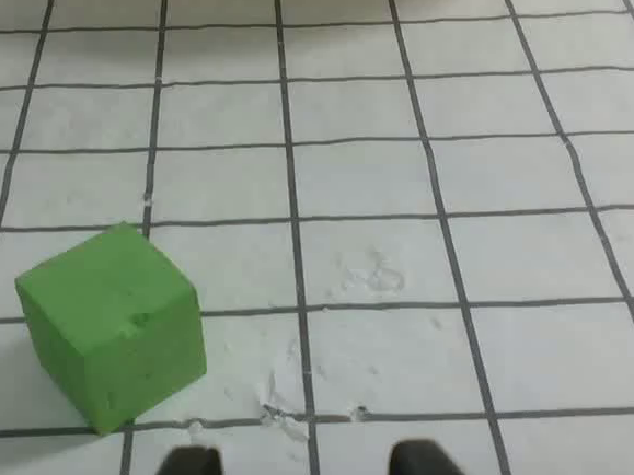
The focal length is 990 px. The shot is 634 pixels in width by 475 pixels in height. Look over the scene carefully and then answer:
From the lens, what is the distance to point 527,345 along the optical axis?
0.287m

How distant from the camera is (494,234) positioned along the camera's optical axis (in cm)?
32.1

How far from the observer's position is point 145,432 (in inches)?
10.28

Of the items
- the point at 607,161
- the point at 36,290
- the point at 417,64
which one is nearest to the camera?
the point at 36,290

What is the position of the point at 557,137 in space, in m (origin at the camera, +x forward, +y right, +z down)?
(0.359, 0.085, -0.035)

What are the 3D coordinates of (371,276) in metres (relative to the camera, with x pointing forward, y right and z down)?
(0.306, 0.017, 0.012)

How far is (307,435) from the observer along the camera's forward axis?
0.262 meters

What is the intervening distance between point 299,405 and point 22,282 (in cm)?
8.1

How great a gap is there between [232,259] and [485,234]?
0.081m

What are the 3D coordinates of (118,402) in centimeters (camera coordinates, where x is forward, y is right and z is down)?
(25.4, -5.1, 4.3)

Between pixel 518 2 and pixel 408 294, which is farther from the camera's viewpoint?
pixel 518 2

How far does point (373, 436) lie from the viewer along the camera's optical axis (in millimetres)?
262

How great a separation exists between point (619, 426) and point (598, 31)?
0.198 metres

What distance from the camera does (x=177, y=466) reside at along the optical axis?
10.6cm

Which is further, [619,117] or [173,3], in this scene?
[173,3]

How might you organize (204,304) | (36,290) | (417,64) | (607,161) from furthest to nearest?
1. (417,64)
2. (607,161)
3. (204,304)
4. (36,290)

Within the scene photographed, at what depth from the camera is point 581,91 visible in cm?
37.9

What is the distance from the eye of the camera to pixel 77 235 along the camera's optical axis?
315 mm

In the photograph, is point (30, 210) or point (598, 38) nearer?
point (30, 210)

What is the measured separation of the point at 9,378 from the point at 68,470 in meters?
0.037

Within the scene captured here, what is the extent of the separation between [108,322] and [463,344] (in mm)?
104

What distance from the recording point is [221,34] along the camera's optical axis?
0.404m

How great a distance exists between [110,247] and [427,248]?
0.105 meters
